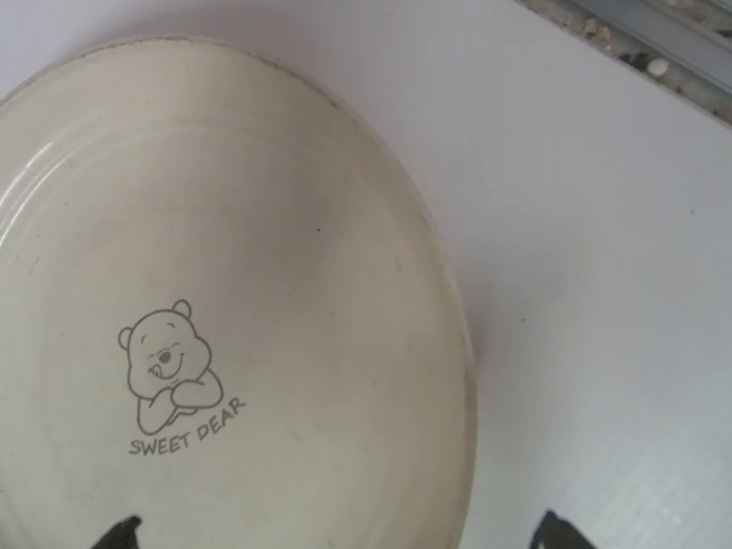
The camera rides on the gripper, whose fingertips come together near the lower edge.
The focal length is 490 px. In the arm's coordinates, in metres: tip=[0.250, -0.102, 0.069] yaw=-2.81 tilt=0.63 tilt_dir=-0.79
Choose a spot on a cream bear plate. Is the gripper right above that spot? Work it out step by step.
Cream bear plate: pixel (177, 334)
Where the gripper would land: (395, 460)
Error right in the image ≈ -0.076 m
Error up in the image ≈ 0.036 m
Image right, in the arm's axes = (cos(yaw), sin(yaw)) = (cos(-2.81), sin(-2.81)) = (-0.946, -0.326)
Image up, in the arm's axes = (-sin(yaw), cos(yaw)) = (0.326, -0.946)
Move = error right × image right + error up × image up = -0.076 × (-0.946, -0.326) + 0.036 × (0.326, -0.946) = (0.084, -0.009) m
New position = tip + move = (0.250, -0.102) + (0.084, -0.009) = (0.334, -0.111) m
Length of the move = √(0.084² + (-0.009)²) = 0.084 m
Lined up (within 0.02 m)? 0.084 ≥ 0.02, so no
